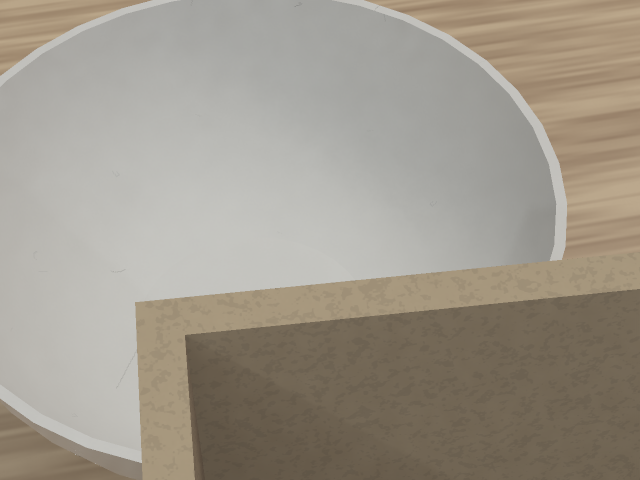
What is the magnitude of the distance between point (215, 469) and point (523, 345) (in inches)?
2.50

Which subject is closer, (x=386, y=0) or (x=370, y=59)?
(x=370, y=59)

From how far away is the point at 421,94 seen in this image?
18.10 inches

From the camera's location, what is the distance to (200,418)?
0.262 metres

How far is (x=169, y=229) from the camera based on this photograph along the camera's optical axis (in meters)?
0.475

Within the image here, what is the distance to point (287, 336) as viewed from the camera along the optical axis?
0.809 ft

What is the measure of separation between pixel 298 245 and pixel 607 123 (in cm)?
12.3

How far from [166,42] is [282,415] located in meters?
0.228

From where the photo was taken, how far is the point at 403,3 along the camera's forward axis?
557 mm

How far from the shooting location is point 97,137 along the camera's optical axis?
0.466 m

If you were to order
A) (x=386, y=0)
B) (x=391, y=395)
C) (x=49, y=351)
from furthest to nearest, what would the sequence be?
(x=386, y=0)
(x=49, y=351)
(x=391, y=395)

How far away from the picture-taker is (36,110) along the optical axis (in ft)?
1.476

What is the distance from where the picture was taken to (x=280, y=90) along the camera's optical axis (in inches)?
18.80

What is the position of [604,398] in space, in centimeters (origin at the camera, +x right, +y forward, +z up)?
(5.3, 27.2, -3.0)

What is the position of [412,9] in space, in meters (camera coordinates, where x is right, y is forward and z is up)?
(0.035, 0.555, 0.088)

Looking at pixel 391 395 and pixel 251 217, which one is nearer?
pixel 391 395
